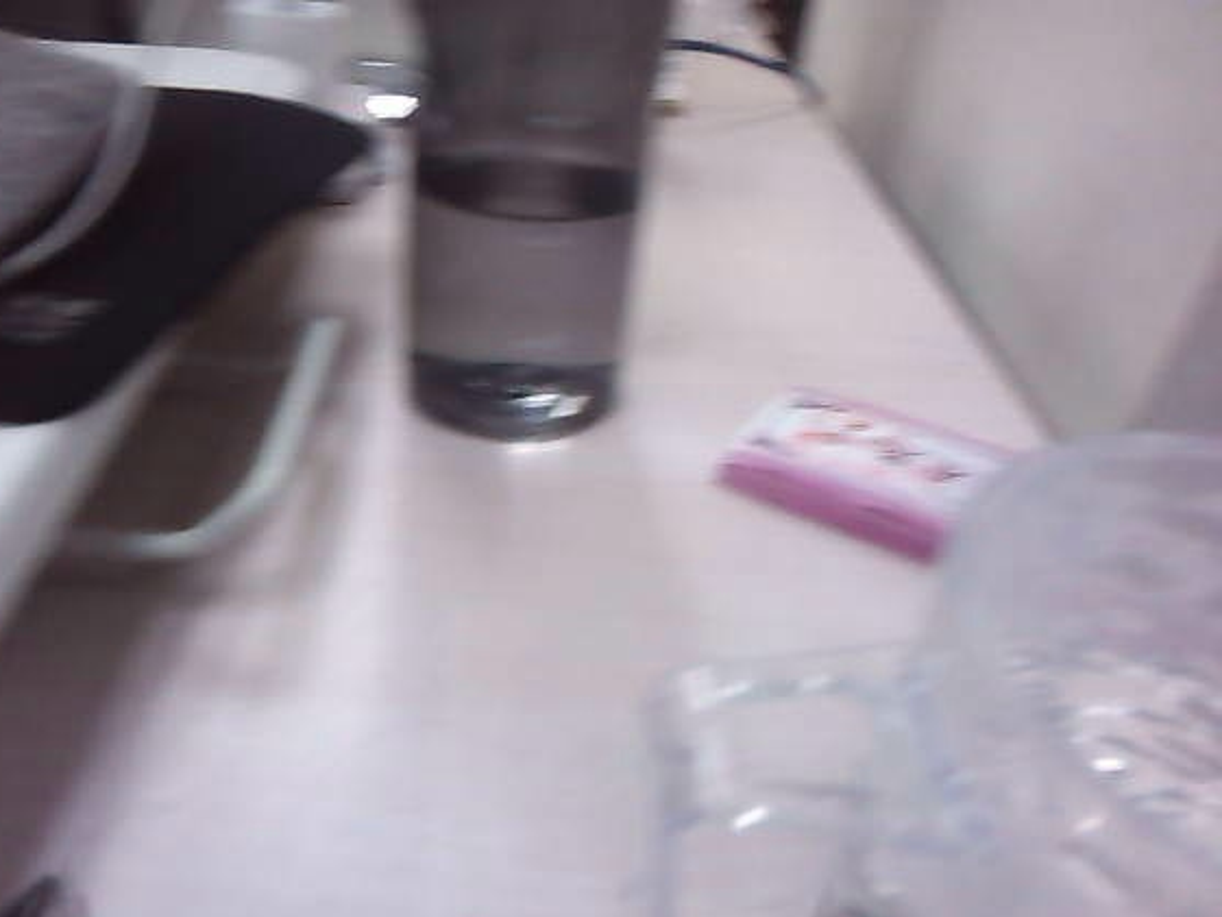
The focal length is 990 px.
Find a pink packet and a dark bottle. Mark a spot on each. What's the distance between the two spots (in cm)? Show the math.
Pink packet: pixel (865, 465), depth ≈ 27.5 cm
Dark bottle: pixel (526, 240), depth ≈ 26.2 cm
Difference in the image plane ≈ 11.1 cm
Depth difference = 27.5 - 26.2 = 1.3 cm
Straight-line distance = √(difference in the image plane² + depth difference²) = √(11.1² + 1.3²) = 11.2 cm
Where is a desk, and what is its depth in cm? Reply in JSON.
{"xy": [482, 722], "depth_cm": 20.7}
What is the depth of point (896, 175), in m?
0.548
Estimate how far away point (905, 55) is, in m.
0.544
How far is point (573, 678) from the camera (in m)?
0.218
